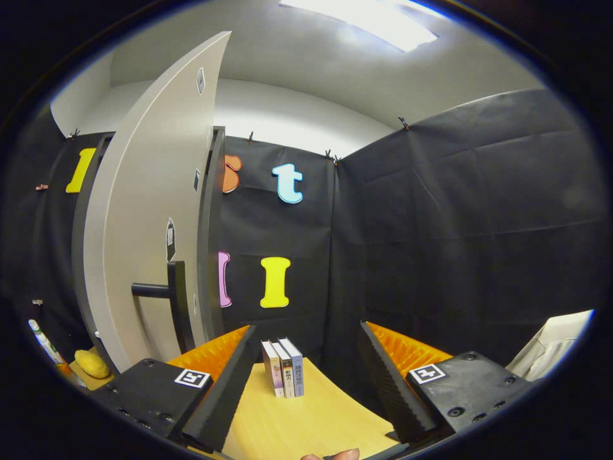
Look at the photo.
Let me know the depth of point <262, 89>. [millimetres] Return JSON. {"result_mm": 1342}
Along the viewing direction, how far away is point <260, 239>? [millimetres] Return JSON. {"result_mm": 977}
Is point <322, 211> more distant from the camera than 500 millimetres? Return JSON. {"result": true}
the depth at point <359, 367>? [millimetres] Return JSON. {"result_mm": 804}
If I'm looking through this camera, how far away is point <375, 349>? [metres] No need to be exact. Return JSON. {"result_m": 0.10}
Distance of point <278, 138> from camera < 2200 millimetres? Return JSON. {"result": true}
